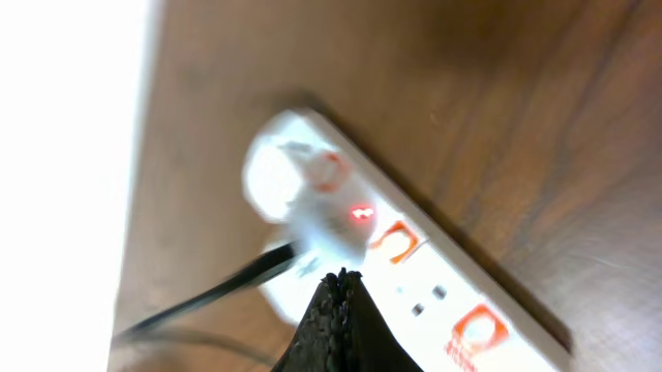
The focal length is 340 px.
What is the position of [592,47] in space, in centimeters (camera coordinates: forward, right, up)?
(12.4, 9.9, 5.1)

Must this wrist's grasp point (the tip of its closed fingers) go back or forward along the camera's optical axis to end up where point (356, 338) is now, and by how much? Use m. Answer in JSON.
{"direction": "back", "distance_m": 0.031}

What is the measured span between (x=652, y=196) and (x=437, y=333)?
0.340ft

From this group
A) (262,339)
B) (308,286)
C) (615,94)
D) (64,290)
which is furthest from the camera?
(64,290)

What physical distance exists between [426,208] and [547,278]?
64mm

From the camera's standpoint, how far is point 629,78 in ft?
0.393

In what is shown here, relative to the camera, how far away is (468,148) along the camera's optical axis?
162 mm

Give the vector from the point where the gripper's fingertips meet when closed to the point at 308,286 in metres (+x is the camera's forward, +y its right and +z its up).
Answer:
(0.075, -0.009, -0.017)

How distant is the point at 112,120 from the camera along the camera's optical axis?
384mm

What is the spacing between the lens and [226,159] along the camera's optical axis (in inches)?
11.74

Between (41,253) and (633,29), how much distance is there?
2.051 feet

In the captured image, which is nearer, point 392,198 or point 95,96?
point 392,198

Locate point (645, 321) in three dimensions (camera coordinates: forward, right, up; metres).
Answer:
(0.133, 0.127, -0.055)

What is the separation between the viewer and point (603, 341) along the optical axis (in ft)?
0.473

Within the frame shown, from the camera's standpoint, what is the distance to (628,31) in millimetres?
117

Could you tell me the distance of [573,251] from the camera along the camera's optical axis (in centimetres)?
14.3

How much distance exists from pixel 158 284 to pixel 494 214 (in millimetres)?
483

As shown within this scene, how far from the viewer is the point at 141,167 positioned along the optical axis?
429 mm

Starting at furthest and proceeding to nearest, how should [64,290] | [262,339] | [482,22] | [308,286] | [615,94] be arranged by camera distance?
1. [64,290]
2. [262,339]
3. [308,286]
4. [482,22]
5. [615,94]

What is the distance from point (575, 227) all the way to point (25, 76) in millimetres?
421

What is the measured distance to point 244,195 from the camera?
0.294m

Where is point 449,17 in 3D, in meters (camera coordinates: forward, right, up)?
(0.153, 0.056, 0.077)

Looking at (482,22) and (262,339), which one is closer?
(482,22)

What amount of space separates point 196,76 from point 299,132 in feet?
0.512

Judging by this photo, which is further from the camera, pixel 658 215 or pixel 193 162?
pixel 193 162

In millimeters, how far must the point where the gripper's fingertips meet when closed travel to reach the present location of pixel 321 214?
74

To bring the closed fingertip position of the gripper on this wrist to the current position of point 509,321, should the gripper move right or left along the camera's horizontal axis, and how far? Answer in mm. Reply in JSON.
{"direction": "right", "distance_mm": 82}
